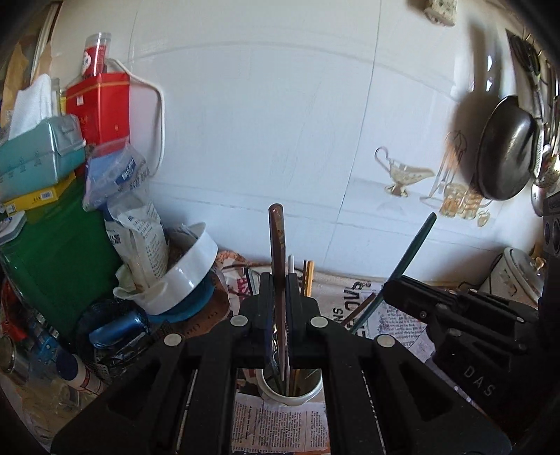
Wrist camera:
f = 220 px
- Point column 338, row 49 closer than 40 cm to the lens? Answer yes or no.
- yes
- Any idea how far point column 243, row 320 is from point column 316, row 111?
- about 30.5 cm
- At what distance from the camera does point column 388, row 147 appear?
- about 30.5 cm
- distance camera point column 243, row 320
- about 7.9 cm
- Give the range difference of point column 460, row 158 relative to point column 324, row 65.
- about 4.0 cm
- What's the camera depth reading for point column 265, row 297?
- about 9.4 cm
